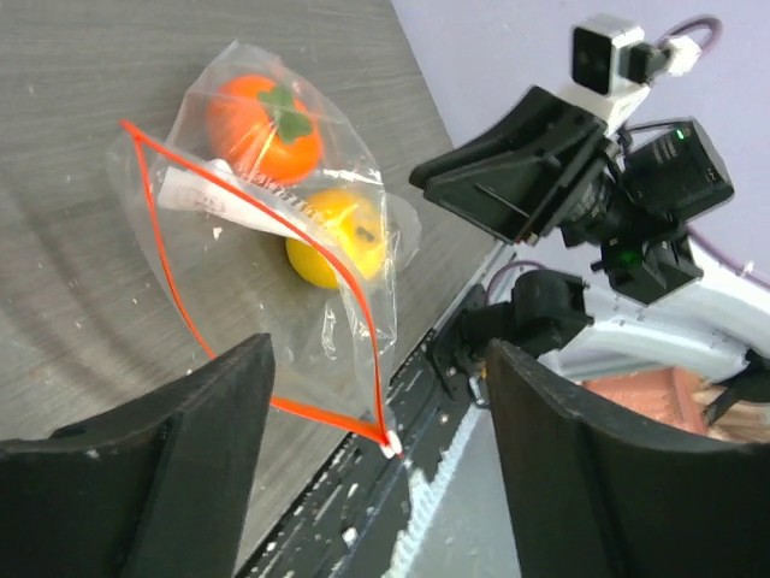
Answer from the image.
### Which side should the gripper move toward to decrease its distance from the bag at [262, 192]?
left

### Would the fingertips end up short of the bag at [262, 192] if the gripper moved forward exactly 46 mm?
yes

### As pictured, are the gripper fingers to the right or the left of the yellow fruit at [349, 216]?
right

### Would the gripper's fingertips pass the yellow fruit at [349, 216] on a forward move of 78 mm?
no

